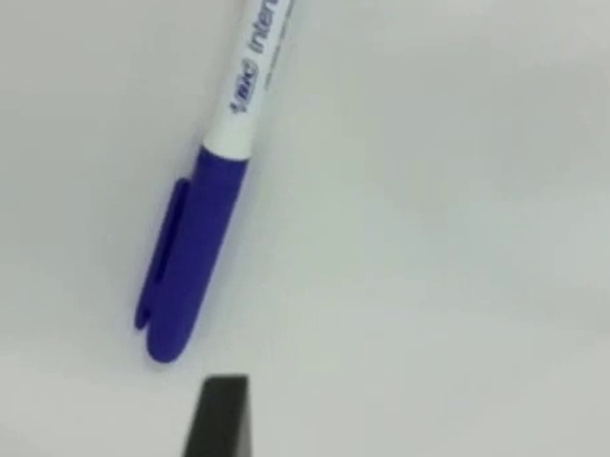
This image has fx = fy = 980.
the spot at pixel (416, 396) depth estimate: 29 cm
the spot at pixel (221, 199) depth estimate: 24 cm
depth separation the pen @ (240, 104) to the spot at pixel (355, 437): 5 cm
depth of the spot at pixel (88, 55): 23 cm
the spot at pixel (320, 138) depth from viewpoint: 25 cm
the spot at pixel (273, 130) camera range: 25 cm
